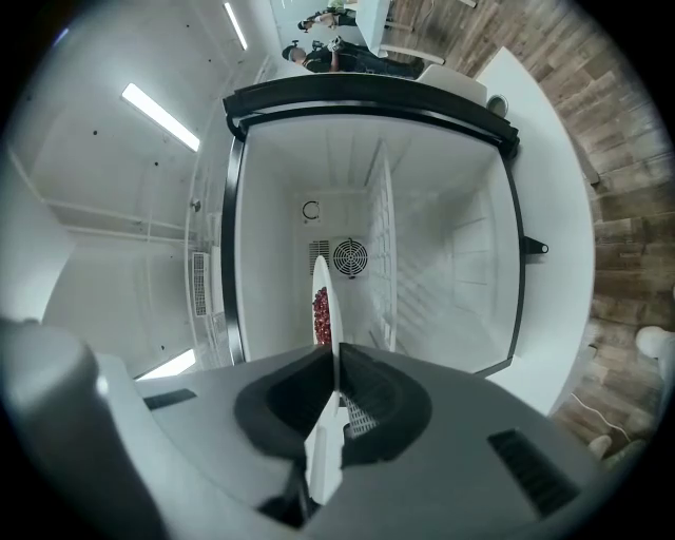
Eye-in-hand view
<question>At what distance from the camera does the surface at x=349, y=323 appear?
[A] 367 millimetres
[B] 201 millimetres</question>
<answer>[A] 367 millimetres</answer>
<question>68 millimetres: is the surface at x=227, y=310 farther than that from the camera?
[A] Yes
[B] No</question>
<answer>[A] Yes</answer>
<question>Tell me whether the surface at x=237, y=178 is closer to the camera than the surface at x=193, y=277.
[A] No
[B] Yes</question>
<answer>[B] Yes</answer>
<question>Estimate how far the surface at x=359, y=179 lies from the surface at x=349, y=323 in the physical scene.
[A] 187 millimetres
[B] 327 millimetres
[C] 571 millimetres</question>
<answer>[B] 327 millimetres</answer>
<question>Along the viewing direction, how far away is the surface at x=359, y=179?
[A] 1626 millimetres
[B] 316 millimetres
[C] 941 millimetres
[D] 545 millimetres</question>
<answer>[B] 316 millimetres</answer>
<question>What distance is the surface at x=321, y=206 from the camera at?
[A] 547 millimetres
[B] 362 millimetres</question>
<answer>[B] 362 millimetres</answer>
